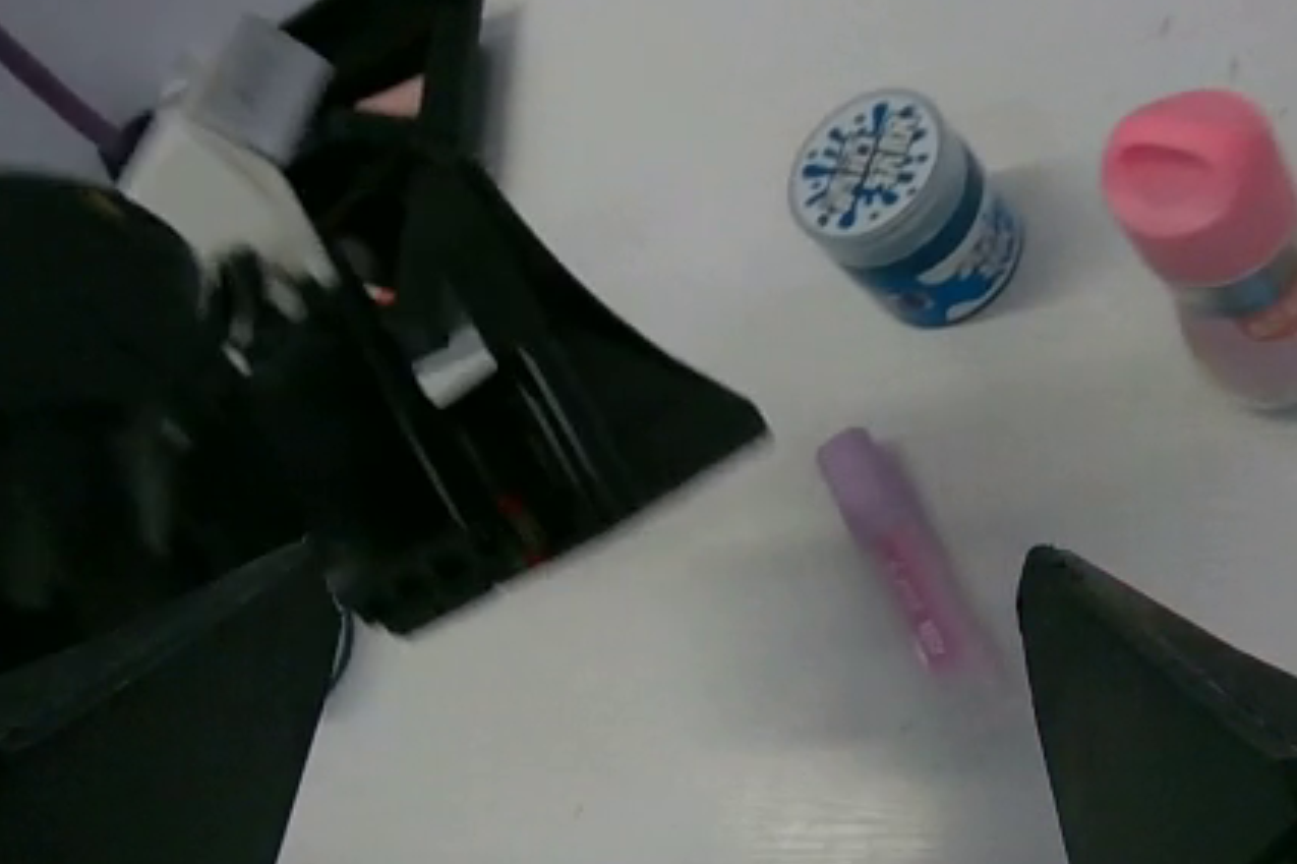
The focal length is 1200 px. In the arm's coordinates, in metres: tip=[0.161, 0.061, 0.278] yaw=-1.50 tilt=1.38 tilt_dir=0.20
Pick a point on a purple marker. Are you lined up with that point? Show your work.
Purple marker: pixel (871, 493)
Going straight down, the gripper lands at: (1245, 834)
Error right in the picture ≈ -0.103 m
Error up in the picture ≈ 0.126 m
Picture right, in the arm's axes = (cos(yaw), sin(yaw)) = (cos(-1.50), sin(-1.50)) = (0.071, -0.997)
Picture up, in the arm's axes = (-sin(yaw), cos(yaw)) = (0.997, 0.071)
Move = error right · picture right + error up · picture up = -0.103 · (0.071, -0.997) + 0.126 · (0.997, 0.071) = (0.118, 0.112) m
Goal = tip + move = (0.161, 0.061) + (0.118, 0.112) = (0.279, 0.173) m
Length of the move = √(0.118² + 0.112²) = 0.163 m
Lined up (within 0.02 m)? 0.163 ≥ 0.02, so no
